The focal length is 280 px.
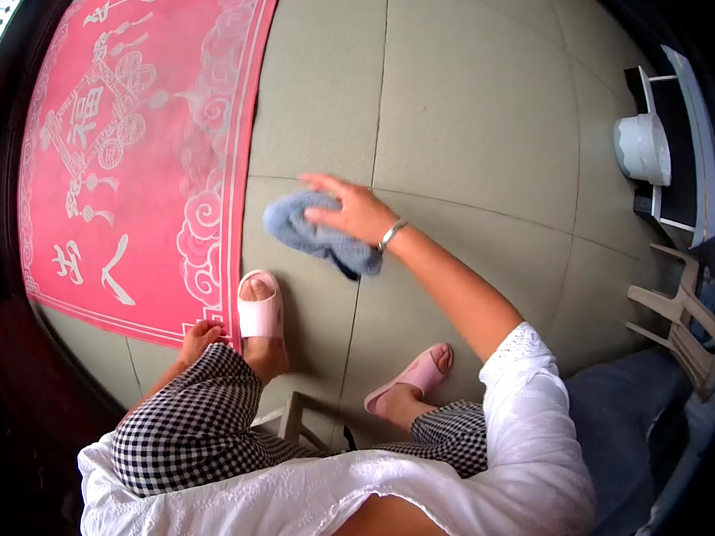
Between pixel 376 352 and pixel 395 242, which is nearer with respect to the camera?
pixel 395 242

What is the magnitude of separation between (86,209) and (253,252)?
0.499 m

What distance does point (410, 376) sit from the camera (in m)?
0.591

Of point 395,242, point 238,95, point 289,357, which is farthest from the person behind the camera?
point 289,357

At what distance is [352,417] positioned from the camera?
0.658 metres

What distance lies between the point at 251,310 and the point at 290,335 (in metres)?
0.118

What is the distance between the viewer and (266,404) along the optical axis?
766 mm

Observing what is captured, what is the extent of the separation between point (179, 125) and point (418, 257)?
21.31 inches

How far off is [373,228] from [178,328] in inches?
20.49

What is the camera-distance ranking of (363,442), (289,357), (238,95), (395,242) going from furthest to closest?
(363,442) > (289,357) > (238,95) > (395,242)

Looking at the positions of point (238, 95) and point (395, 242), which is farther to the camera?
point (238, 95)

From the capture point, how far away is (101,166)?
41.9 centimetres

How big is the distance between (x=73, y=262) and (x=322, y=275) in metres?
0.723

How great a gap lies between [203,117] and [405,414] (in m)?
0.760

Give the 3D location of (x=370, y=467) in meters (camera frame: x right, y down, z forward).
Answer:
(0.019, 0.192, 0.215)

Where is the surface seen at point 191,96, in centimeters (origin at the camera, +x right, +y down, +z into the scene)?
(-34.1, -36.9, 42.1)

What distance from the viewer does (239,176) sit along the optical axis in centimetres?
48.3

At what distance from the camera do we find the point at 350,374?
0.626 metres

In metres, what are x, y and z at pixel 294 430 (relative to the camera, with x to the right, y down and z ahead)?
(-0.133, 0.367, 0.532)

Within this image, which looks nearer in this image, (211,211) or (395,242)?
(395,242)

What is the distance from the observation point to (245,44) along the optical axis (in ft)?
1.321

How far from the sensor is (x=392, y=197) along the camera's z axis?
531 millimetres

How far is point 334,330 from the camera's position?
23.28 inches
